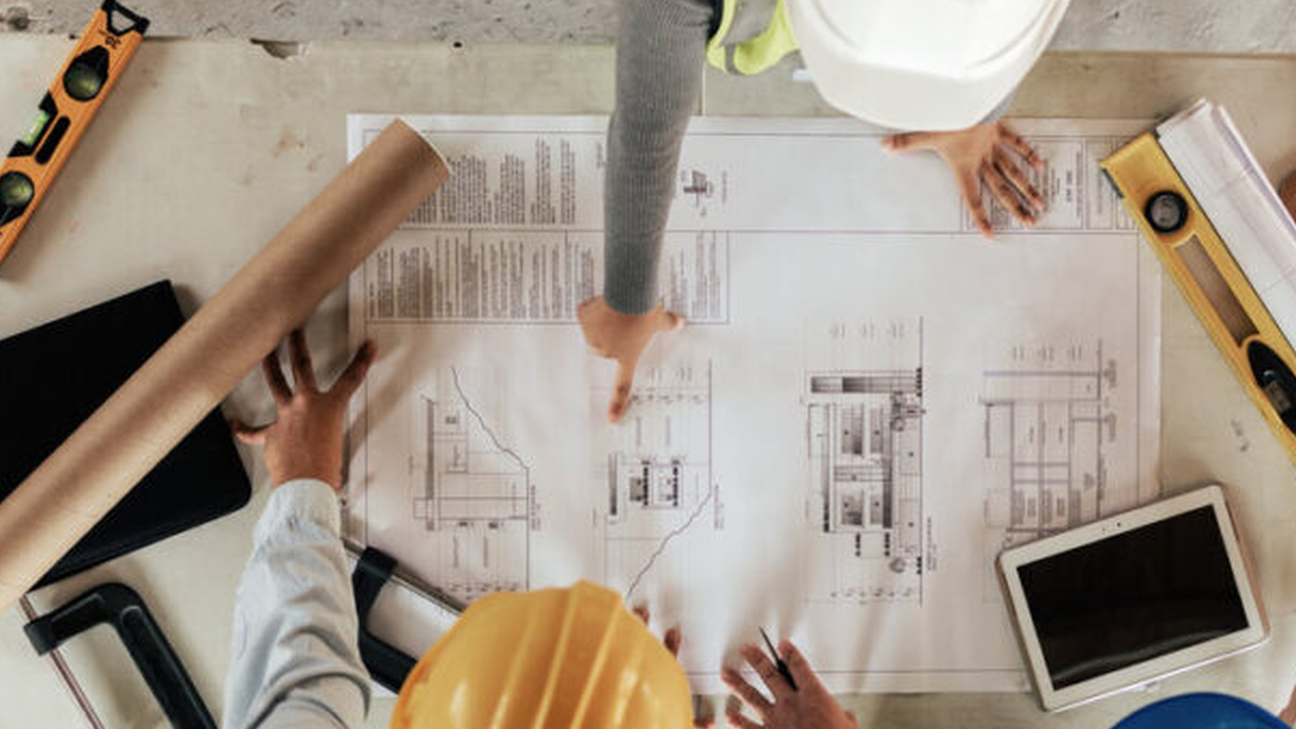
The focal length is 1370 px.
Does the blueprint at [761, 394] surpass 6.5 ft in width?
No
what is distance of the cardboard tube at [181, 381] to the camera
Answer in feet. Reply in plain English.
The distance between the lens and the cardboard tube at [181, 381] is 4.3 ft.
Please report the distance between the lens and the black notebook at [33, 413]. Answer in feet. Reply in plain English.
From where the picture was taken, the black notebook at [33, 413] is about 4.5 ft away.
